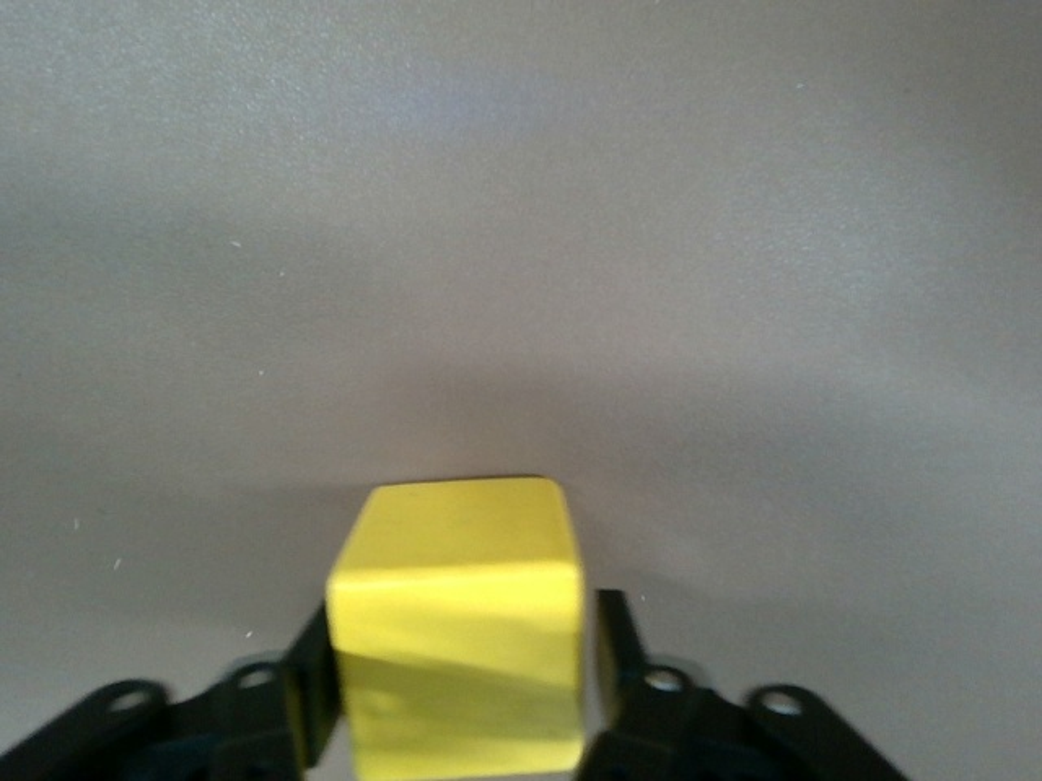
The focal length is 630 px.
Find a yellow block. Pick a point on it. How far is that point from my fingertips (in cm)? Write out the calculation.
Where the fingertips would meet: pixel (483, 622), depth ≈ 16.4 cm
Yellow block: pixel (453, 589), depth ≈ 12.0 cm
Ahead = object depth − fingertip depth = 12.0 − 16.4 = -4.4 cm
Right of the fingertips ≈ -0.3 cm
Down from the fingertips ≈ -2.2 cm
Total distance = √(ahead² + right² + down²) = √((-4.4)² + (-0.3)² + (-2.2)²) = 4.9 cm
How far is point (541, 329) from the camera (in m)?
0.16
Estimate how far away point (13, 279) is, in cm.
15.2
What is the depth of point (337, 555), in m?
0.17
